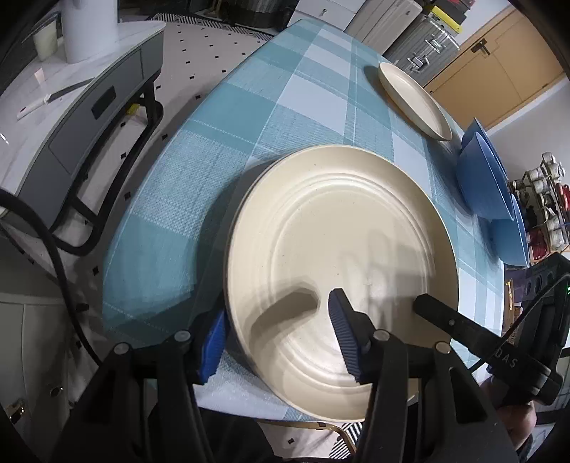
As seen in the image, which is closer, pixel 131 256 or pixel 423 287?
pixel 131 256

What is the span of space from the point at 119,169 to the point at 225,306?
2.155 feet

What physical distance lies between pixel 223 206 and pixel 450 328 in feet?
0.605

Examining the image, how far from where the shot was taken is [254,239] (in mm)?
125

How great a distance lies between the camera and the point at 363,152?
15.9 centimetres

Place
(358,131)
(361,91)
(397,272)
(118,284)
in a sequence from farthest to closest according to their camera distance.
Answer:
(361,91) > (358,131) > (397,272) > (118,284)

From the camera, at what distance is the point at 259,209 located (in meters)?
0.127

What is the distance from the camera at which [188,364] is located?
64mm

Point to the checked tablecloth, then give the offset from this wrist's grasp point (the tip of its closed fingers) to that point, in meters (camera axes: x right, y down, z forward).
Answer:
(285, 99), offset (0.002, -0.172, 0.059)

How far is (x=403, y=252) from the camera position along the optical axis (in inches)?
6.67

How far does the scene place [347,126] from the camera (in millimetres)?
211

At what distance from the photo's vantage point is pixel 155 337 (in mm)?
103

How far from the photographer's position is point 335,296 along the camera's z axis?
0.109m

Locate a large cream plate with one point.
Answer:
[341,232]

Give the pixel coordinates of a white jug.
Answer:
(92, 28)

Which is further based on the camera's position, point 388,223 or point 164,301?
point 388,223

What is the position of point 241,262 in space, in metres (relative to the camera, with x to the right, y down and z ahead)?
(-0.022, 0.014, 0.116)

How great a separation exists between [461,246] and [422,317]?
17.9cm

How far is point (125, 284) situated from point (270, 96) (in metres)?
0.203

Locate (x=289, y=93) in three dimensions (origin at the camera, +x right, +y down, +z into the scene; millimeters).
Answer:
(7, -151, 196)
